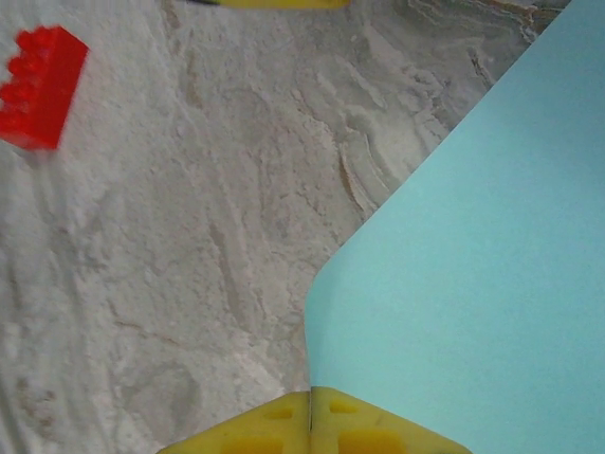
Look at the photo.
What would a ruler say the small red brick is, lengthwise in cm? Number only. -> 6.7
Let me know the depth of the small red brick. (Unit: cm) Number only. -> 21.6
